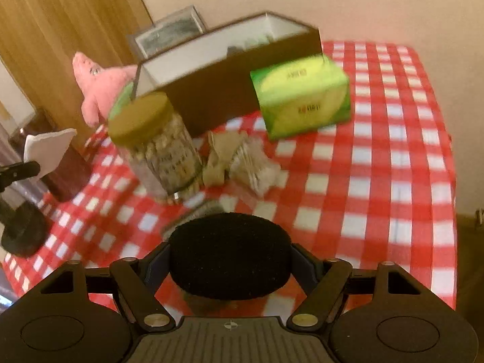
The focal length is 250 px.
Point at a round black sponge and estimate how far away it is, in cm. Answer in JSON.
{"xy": [228, 256], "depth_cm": 12.6}
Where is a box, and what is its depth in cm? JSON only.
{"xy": [303, 94], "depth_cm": 31.2}
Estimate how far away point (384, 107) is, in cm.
34.7
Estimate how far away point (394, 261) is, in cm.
21.1
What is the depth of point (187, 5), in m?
0.637
